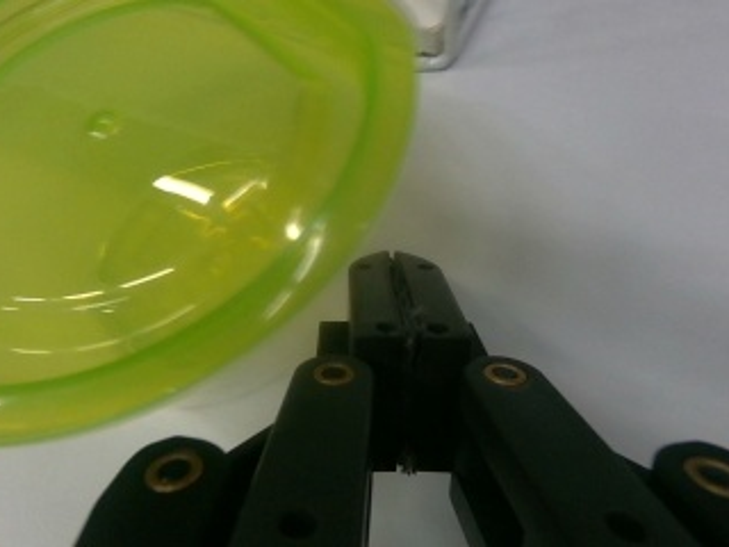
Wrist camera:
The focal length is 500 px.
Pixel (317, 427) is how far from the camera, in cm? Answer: approximately 6.1 centimeters
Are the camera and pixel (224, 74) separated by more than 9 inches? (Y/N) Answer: N
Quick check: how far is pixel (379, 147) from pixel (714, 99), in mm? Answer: approximately 98 millimeters
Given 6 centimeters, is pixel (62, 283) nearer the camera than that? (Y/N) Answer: N
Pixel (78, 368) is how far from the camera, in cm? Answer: approximately 10.9 centimeters
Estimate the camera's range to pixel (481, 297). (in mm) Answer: approximately 127 millimeters
